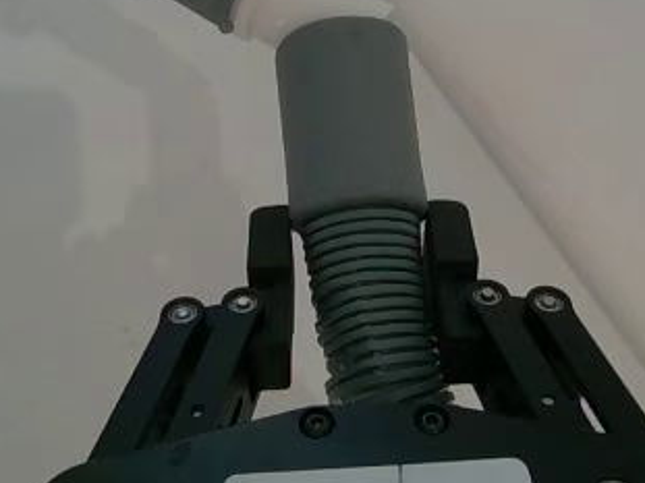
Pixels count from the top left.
Locate the smooth grey cuff and estimate the distance from the camera (millimetres). column 349, row 100, 159mm
Which is farther away in this picture, the point at column 316, row 50 or the point at column 88, row 361? The point at column 88, row 361, I'd say.
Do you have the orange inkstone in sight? Nope.
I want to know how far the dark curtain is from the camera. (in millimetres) No dark curtain in view, so I can't say.
Depth of the point at column 585, row 88 from the viewer (millimetres)? The camera is 378mm from the point at column 585, row 88.
